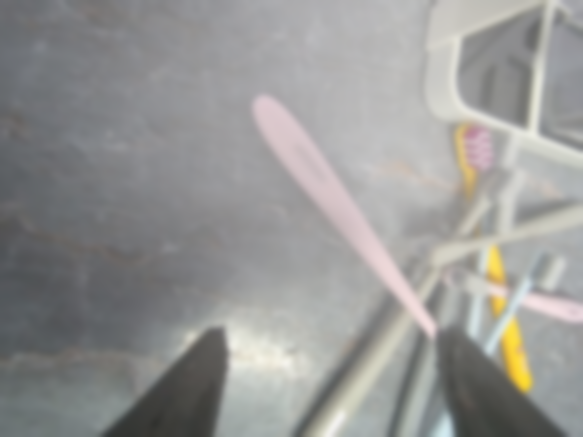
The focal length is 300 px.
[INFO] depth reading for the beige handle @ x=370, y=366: 14.4 centimeters
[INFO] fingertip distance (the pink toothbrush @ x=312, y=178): 6.0 centimeters
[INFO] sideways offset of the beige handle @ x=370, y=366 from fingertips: 2.1 centimeters right
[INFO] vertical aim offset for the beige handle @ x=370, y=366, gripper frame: 5.4 centimeters down
